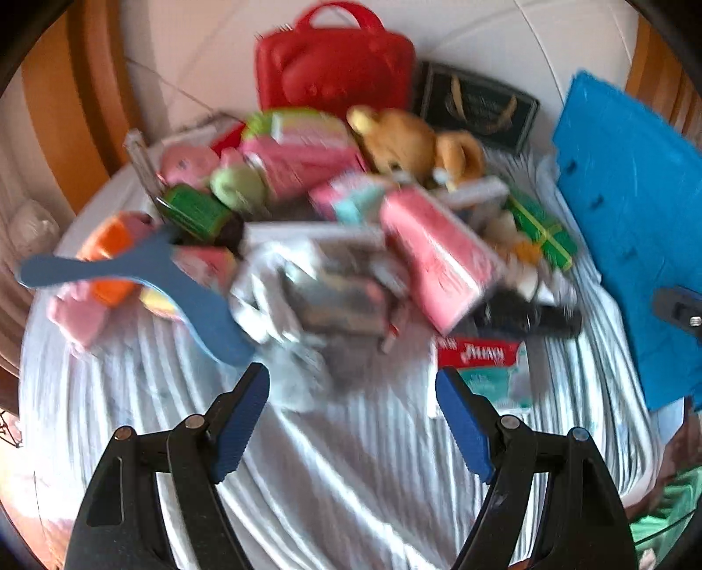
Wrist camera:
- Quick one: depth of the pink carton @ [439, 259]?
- 20.5 cm.
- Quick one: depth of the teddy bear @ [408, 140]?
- 27.7 cm.
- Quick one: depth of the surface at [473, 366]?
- 21.6 cm.
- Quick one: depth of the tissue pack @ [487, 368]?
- 21.4 cm.
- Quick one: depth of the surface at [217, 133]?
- 48.4 cm.
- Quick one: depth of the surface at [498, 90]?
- 38.4 cm.
